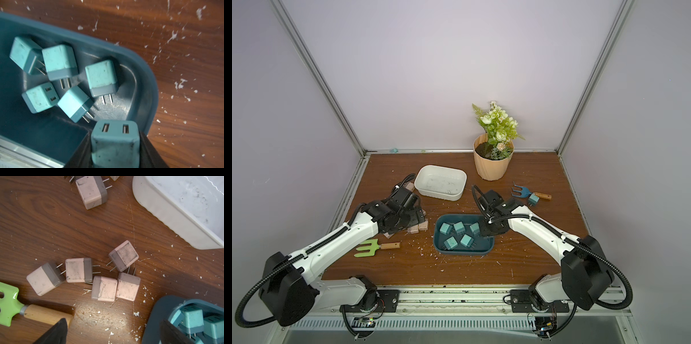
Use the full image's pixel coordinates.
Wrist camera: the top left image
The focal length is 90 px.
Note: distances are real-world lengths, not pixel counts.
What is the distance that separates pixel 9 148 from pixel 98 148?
34.8cm

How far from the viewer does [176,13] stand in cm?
13.2

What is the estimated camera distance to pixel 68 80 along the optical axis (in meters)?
0.164

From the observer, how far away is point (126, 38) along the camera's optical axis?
147 mm

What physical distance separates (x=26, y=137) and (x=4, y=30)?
0.155 m

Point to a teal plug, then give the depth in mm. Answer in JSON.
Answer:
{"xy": [115, 139], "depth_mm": 74}

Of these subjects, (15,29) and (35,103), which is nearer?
(15,29)

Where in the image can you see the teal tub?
(148, 81)

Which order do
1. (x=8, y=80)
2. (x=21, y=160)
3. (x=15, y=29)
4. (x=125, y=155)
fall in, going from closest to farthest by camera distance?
(x=125, y=155) < (x=15, y=29) < (x=8, y=80) < (x=21, y=160)

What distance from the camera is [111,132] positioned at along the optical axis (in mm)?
78

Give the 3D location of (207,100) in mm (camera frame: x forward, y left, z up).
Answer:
(149, -148, -24)

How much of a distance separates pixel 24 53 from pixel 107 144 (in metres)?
0.171

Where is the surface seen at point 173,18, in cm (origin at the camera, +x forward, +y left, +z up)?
(13.3, -8.6, 8.5)

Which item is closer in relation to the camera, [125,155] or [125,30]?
[125,155]

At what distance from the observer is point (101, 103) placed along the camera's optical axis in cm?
17.8

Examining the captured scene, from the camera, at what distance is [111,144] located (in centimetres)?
7.4

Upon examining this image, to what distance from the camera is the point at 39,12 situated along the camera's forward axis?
154mm

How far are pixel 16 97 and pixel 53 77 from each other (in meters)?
0.099

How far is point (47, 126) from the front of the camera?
0.177 metres
